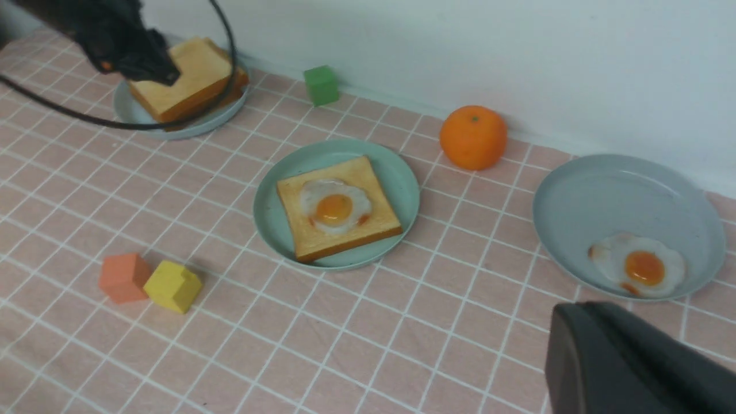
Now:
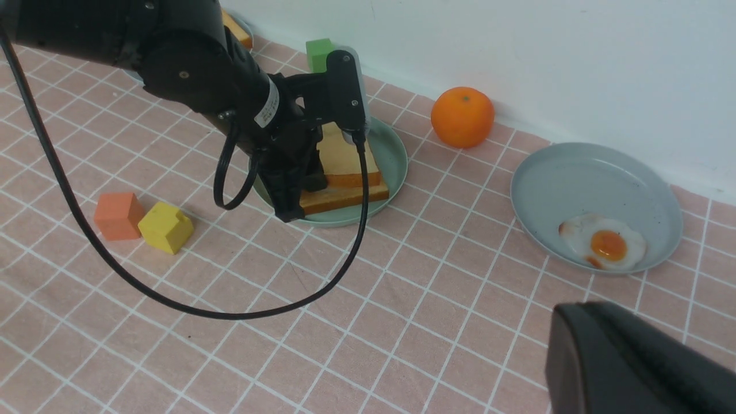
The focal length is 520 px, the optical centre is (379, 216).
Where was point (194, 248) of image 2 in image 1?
[204, 304]
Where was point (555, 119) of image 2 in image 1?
[574, 131]
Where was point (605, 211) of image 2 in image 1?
[637, 228]
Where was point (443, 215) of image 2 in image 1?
[462, 247]
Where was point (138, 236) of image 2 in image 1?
[145, 297]
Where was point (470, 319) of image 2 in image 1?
[500, 364]
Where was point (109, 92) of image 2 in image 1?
[109, 143]
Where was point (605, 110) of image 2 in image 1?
[628, 118]
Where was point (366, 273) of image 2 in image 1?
[384, 319]
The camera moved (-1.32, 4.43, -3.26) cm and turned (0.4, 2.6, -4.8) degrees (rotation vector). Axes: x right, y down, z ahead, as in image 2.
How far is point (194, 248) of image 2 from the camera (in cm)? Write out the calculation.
In image 1: (204, 304)
Lens distortion: small
Corrected for the turn = (204, 304) rotated by (-0.4, -2.6, 4.8) degrees = (170, 293)
Parallax in y = 293 − 248 = 45 px
Pixels from centre = 293 − 216 = 77 px
Depth = (focal length × move down − pixels from centre × move ahead) ÷ parallax = (520 × 4.43 − 77 × (-3.26)) ÷ 45 = (2303.6 − (-251.02)) ÷ 45 = 2554.62 ÷ 45 = 56.8 cm
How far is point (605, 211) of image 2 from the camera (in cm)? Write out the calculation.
In image 1: (637, 228)
Lens distortion: small
Corrected for the turn = (637, 228) rotated by (-0.4, -2.6, 4.8) degrees = (606, 251)
Parallax in y = 251 − 211 = 40 px
Pixels from centre = 251 − 216 = 35 px
Depth = (focal length × move down − pixels from centre × move ahead) ÷ parallax = (520 × 4.43 − 35 × (-3.26)) ÷ 40 = (2303.6 − (-114.1)) ÷ 40 = 2417.7 ÷ 40 = 60.4 cm
